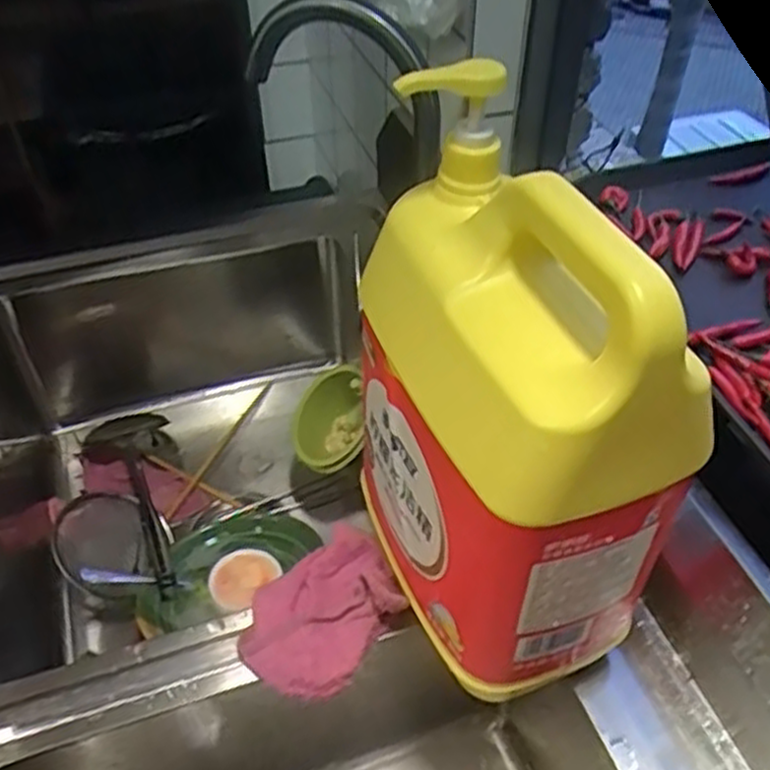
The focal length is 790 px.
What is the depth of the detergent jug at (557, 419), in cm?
48.8
